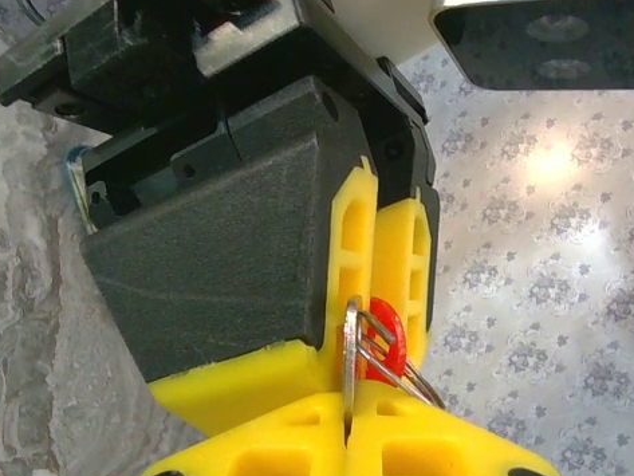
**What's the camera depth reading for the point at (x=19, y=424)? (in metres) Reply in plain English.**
From the viewpoint of this photo, the point at (x=19, y=424) is 0.408 metres away.

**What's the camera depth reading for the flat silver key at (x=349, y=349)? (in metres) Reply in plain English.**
From the viewpoint of this photo, the flat silver key at (x=349, y=349) is 0.089 metres away.

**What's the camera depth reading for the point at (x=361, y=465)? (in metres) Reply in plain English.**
From the viewpoint of this photo, the point at (x=361, y=465) is 0.065 metres away.

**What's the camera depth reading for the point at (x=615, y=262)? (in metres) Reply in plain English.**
From the viewpoint of this photo, the point at (x=615, y=262) is 0.582 metres away.

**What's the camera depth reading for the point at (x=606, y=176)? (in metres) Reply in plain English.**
From the viewpoint of this photo, the point at (x=606, y=176) is 0.598 metres away.

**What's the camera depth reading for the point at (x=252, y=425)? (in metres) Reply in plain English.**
From the viewpoint of this photo, the point at (x=252, y=425) is 0.077 metres away.

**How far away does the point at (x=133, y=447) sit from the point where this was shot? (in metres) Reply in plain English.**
The distance between the lens and the point at (x=133, y=447) is 0.463 metres.

